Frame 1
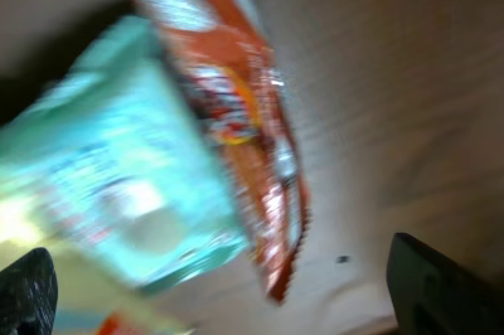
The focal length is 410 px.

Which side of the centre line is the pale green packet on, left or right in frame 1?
Left.
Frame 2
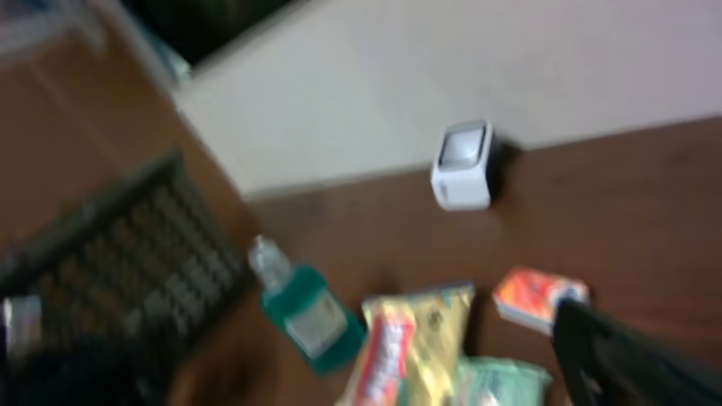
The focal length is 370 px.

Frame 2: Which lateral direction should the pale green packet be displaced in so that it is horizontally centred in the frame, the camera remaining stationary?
Left.
